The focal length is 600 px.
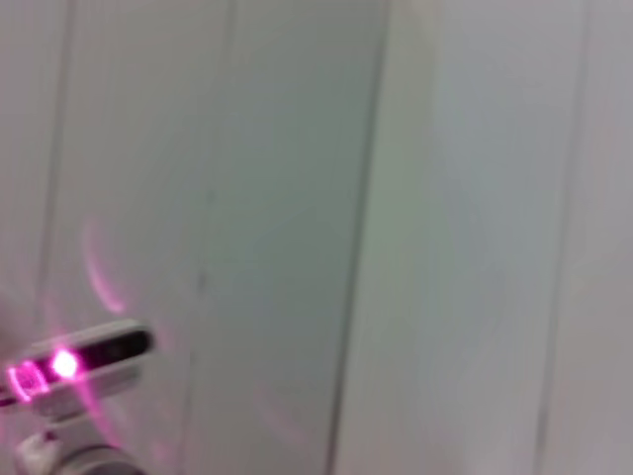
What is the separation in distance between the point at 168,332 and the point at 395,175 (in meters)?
0.631

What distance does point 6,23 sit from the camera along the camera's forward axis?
1335mm

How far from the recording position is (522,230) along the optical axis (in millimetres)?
759

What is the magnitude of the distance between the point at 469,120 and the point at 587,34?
262 mm

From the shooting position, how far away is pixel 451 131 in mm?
978

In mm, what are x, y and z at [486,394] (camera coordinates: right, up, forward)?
(219, -207, 810)

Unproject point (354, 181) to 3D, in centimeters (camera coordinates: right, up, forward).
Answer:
(7.4, 13.9, 141.2)

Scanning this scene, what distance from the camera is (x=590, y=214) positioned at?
642 mm

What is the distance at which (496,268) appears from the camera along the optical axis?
810 mm

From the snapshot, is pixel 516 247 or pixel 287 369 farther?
pixel 287 369

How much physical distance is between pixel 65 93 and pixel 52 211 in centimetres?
26.5

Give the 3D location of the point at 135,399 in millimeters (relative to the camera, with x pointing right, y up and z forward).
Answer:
(-428, -364, 1381)

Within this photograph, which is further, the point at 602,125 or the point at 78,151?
the point at 78,151

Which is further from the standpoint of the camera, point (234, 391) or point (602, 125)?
point (234, 391)

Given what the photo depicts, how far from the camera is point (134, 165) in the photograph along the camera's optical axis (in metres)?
1.368

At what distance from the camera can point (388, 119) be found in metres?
1.314

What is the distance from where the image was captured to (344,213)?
1412 millimetres

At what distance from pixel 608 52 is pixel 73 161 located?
112.1cm

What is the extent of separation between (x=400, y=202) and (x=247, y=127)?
428 mm

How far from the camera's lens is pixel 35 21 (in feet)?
4.403

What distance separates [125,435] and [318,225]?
655 mm
